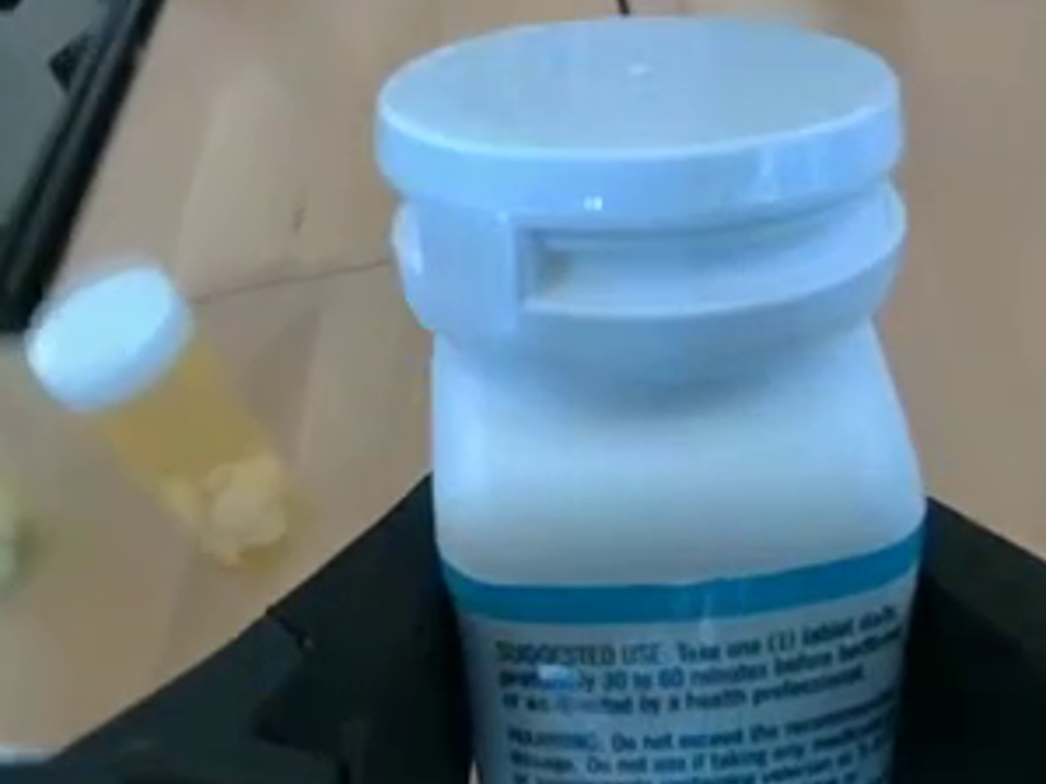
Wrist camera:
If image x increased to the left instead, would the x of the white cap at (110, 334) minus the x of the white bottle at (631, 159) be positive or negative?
Positive

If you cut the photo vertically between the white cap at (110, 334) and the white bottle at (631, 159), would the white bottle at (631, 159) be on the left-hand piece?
No

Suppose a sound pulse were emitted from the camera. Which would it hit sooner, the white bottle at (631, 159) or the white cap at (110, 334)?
The white bottle

